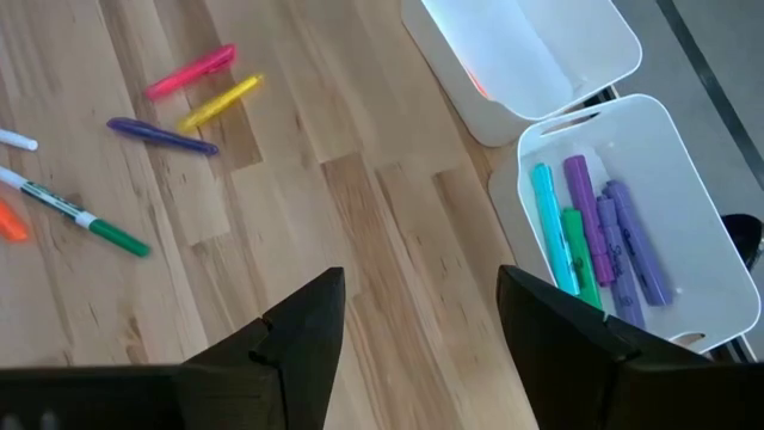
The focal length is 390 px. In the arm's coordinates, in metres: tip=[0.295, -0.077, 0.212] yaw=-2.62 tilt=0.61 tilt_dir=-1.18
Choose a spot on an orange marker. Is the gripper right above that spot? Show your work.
Orange marker: at (14, 233)
Where the gripper would land: (376, 302)
Offset right in the picture ≈ -0.277 m
Offset up in the picture ≈ 0.048 m
Picture right, in the arm's axes = (cos(yaw), sin(yaw)) = (cos(-2.62), sin(-2.62)) = (-0.867, -0.498)
Picture up, in the arm's axes = (-sin(yaw), cos(yaw)) = (0.498, -0.867)
Move = offset right × picture right + offset up × picture up = -0.277 × (-0.867, -0.498) + 0.048 × (0.498, -0.867) = (0.264, 0.096) m
Target = tip + move = (0.295, -0.077) + (0.264, 0.096) = (0.559, 0.019) m
Length of the move = √(0.264² + 0.096²) = 0.281 m
Lined up (within 0.02 m)? 0.281 ≥ 0.02, so no
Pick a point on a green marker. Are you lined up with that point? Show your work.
Green marker: at (86, 220)
Where the gripper would land: (376, 302)
Offset right in the picture ≈ -0.229 m
Offset up in the picture ≈ 0.060 m
Picture right, in the arm's axes = (cos(yaw), sin(yaw)) = (cos(-2.62), sin(-2.62)) = (-0.867, -0.498)
Picture up, in the arm's axes = (-sin(yaw), cos(yaw)) = (0.498, -0.867)
Move = offset right × picture right + offset up × picture up = -0.229 × (-0.867, -0.498) + 0.060 × (0.498, -0.867) = (0.228, 0.062) m
Target = tip + move = (0.295, -0.077) + (0.228, 0.062) = (0.523, -0.015) m
Length of the move = √(0.228² + 0.062²) = 0.236 m
Lined up (within 0.02 m)? 0.236 ≥ 0.02, so no
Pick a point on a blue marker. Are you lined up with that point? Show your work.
Blue marker: at (558, 250)
Where the gripper would land: (376, 302)
Offset right in the picture ≈ 0.157 m
Offset up in the picture ≈ 0.045 m
Picture right, in the arm's axes = (cos(yaw), sin(yaw)) = (cos(-2.62), sin(-2.62)) = (-0.867, -0.498)
Picture up, in the arm's axes = (-sin(yaw), cos(yaw)) = (0.498, -0.867)
Move = offset right × picture right + offset up × picture up = 0.157 × (-0.867, -0.498) + 0.045 × (0.498, -0.867) = (-0.114, -0.117) m
Target = tip + move = (0.295, -0.077) + (-0.114, -0.117) = (0.181, -0.194) m
Length of the move = √((-0.114)² + (-0.117)²) = 0.163 m
Lined up (within 0.02 m)? 0.163 ≥ 0.02, so no
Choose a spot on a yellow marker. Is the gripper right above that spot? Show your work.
Yellow marker: at (221, 102)
Where the gripper would land: (376, 302)
Offset right in the picture ≈ -0.137 m
Offset up in the picture ≈ 0.167 m
Picture right, in the arm's axes = (cos(yaw), sin(yaw)) = (cos(-2.62), sin(-2.62)) = (-0.867, -0.498)
Picture up, in the arm's axes = (-sin(yaw), cos(yaw)) = (0.498, -0.867)
Move = offset right × picture right + offset up × picture up = -0.137 × (-0.867, -0.498) + 0.167 × (0.498, -0.867) = (0.202, -0.077) m
Target = tip + move = (0.295, -0.077) + (0.202, -0.077) = (0.497, -0.154) m
Length of the move = √(0.202² + (-0.077)²) = 0.216 m
Lined up (within 0.02 m)? 0.216 ≥ 0.02, so no
